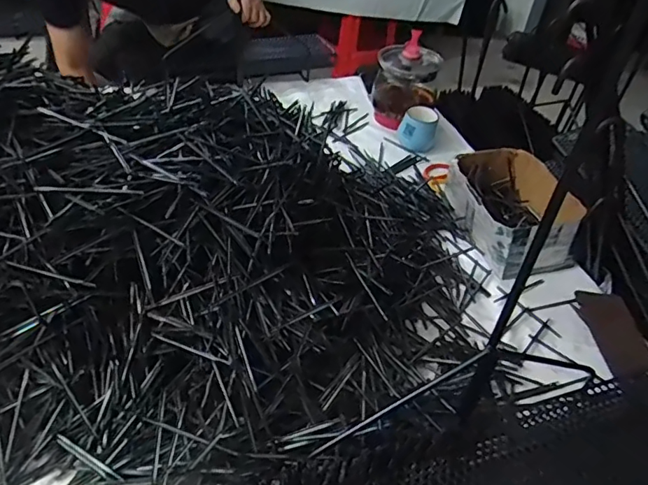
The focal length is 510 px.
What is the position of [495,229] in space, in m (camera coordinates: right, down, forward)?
(0.318, -0.024, 0.937)

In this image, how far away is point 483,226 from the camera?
3.214 feet

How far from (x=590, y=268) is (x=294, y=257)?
584 mm

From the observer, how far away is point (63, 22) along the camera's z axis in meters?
1.461

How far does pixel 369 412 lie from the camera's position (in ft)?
2.270

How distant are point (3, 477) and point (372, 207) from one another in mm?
704

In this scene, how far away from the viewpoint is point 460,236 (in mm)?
1075

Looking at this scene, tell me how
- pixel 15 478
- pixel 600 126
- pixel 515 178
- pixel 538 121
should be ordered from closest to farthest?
pixel 15 478 < pixel 600 126 < pixel 515 178 < pixel 538 121

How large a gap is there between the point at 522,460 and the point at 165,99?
29.06 inches

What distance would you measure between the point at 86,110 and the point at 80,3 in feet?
2.922

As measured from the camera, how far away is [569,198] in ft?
3.248

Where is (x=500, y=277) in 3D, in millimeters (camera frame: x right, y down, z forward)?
(337, 67, 964)

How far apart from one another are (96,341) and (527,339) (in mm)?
685

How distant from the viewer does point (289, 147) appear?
0.801 meters

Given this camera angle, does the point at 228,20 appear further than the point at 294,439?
Yes

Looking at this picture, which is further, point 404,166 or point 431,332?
point 404,166

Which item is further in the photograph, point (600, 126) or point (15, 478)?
point (600, 126)

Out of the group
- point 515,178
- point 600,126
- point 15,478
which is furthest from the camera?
point 515,178

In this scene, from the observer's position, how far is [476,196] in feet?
3.317

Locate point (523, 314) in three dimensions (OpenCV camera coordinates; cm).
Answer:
(35.8, 13.0, 91.1)

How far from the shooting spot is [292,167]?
77.9 cm

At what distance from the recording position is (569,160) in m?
0.899

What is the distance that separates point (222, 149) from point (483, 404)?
522 mm
